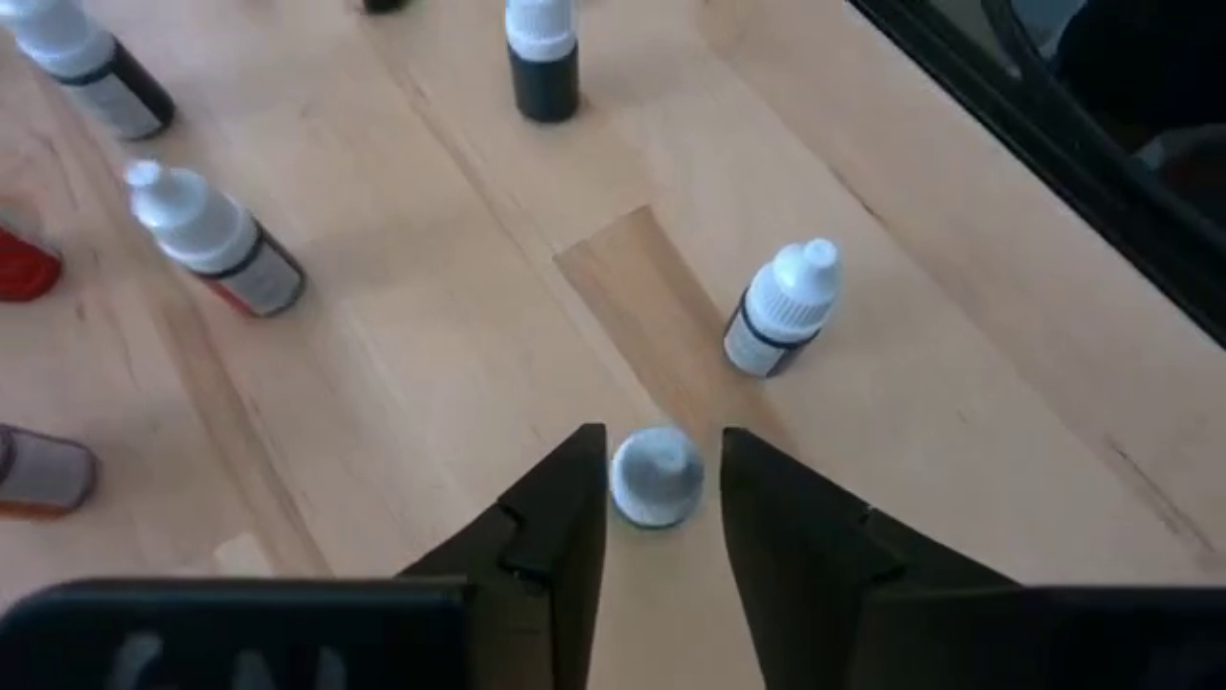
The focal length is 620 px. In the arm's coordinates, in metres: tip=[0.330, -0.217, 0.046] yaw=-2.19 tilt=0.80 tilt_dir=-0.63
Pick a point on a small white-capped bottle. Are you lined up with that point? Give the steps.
Small white-capped bottle: pixel (654, 476)
Going straight down, the gripper lands at: (675, 459)
Error right in the image ≈ -0.004 m
Error up in the image ≈ -0.003 m
Image right, in the arm's axes = (cos(yaw), sin(yaw)) = (cos(-2.19), sin(-2.19)) = (-0.580, -0.814)
Image up, in the arm's axes = (-sin(yaw), cos(yaw)) = (0.814, -0.580)
Move = error right × image right + error up × image up = -0.004 × (-0.580, -0.814) + (-0.003) × (0.814, -0.580) = (0.000, 0.005) m
New position = tip + move = (0.330, -0.217) + (0.000, 0.005) = (0.330, -0.212) m
Length of the move = √(0.000² + 0.005²) = 0.005 m
Lined up (within 0.02 m)? 0.005 < 0.02, so yes
